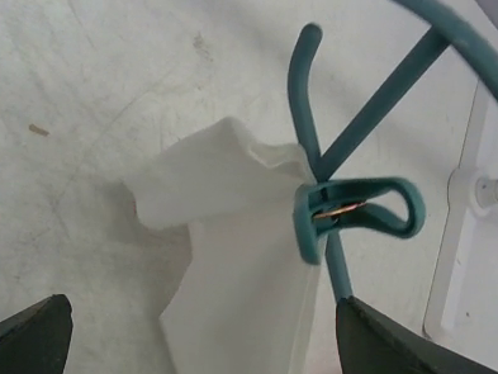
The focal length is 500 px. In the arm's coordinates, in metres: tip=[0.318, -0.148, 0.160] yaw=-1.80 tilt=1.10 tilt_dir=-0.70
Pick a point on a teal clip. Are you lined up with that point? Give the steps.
Teal clip: pixel (357, 213)
Spot straight below the gripper: (28, 287)
Gap right in the image ≈ 0.033 m
Gap up in the image ≈ 0.028 m
Image right, in the arm's axes = (cos(yaw), sin(yaw)) = (cos(-1.80), sin(-1.80)) = (-0.227, -0.974)
Image up, in the arm's axes = (-sin(yaw), cos(yaw)) = (0.974, -0.227)
Move = gap right · image right + gap up · image up = 0.033 · (-0.227, -0.974) + 0.028 · (0.974, -0.227) = (0.020, -0.038) m
New position = tip + move = (0.318, -0.148) + (0.020, -0.038) = (0.338, -0.186) m
Length of the move = √(0.020² + (-0.038)²) = 0.043 m
Lined up (within 0.02 m)? 0.043 ≥ 0.02, so no
